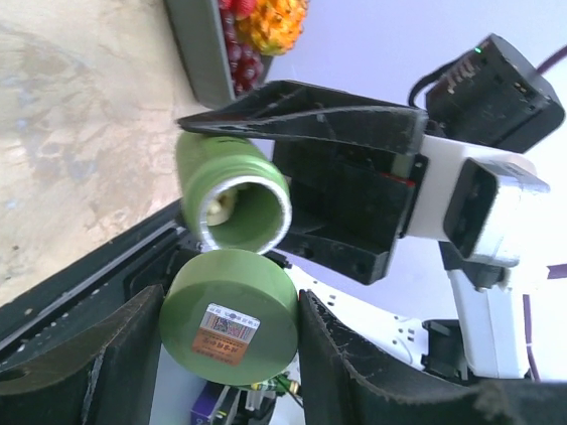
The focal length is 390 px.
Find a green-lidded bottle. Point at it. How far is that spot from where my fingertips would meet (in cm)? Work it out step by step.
Where the fingertips would meet: at (229, 293), depth ≈ 14.8 cm
Green-lidded bottle: at (237, 205), depth ≈ 19.2 cm
Ahead = object depth − fingertip depth = 19.2 − 14.8 = 4.4 cm
Right of the fingertips ≈ 0.1 cm
Down from the fingertips ≈ -3.5 cm
Distance = √(ahead² + right² + down²) = √(4.4² + 0.1² + (-3.5)²) = 5.6 cm
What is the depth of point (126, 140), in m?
0.379
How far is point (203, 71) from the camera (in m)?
0.441
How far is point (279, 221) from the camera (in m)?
0.175
